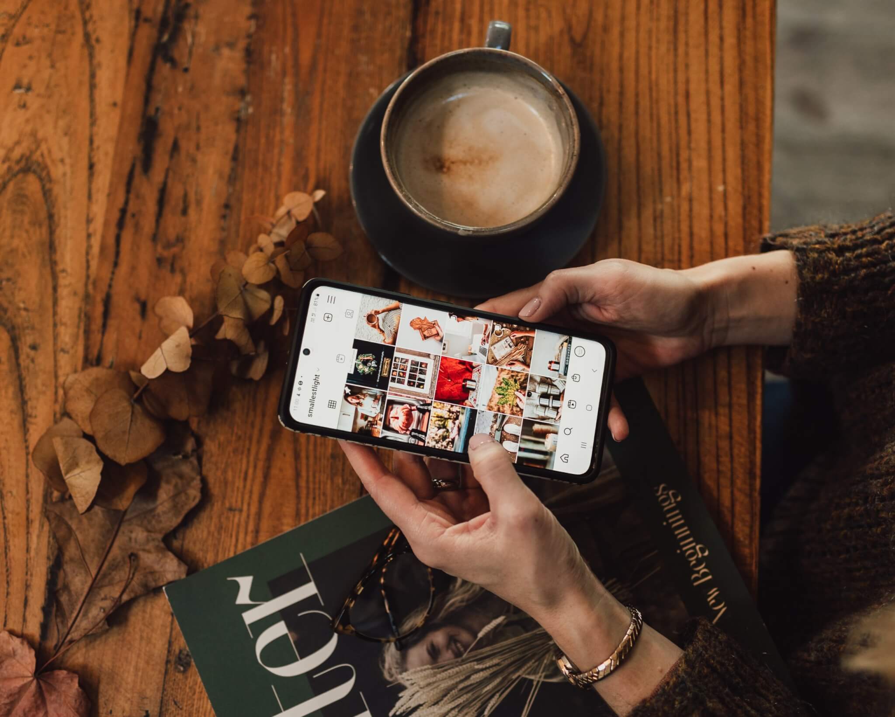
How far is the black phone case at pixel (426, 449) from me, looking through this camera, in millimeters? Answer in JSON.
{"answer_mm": 424}
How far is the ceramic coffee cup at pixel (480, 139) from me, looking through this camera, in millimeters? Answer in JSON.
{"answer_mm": 442}
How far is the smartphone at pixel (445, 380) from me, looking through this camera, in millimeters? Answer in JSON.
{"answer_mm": 428}
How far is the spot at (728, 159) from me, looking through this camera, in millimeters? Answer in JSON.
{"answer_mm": 487}
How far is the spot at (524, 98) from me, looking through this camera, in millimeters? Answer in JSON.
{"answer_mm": 441}
